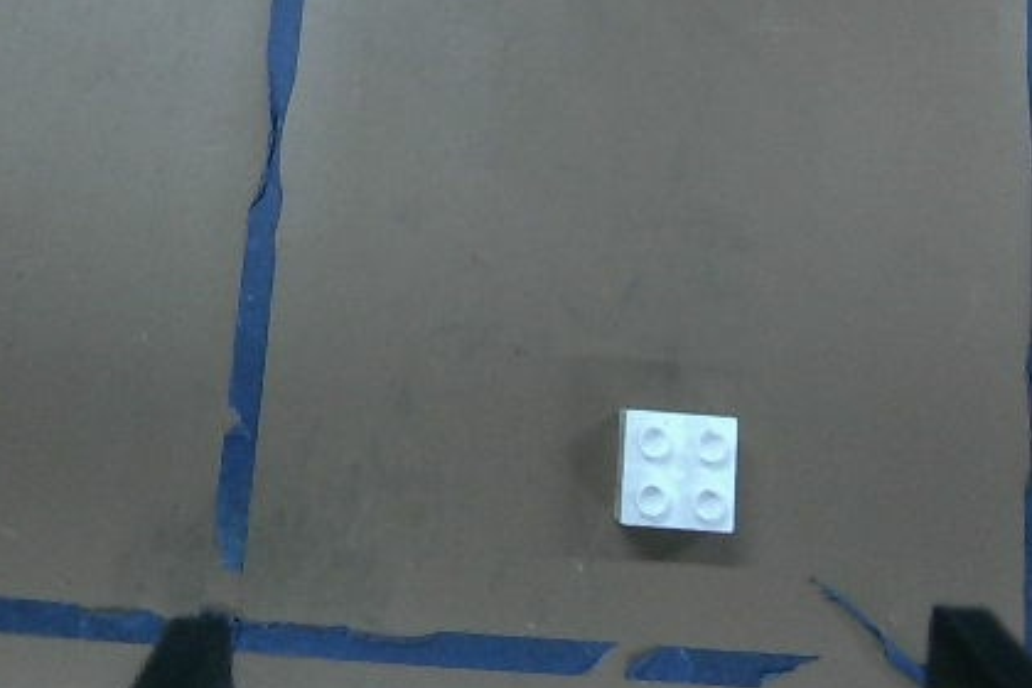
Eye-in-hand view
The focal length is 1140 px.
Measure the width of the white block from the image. 32 mm
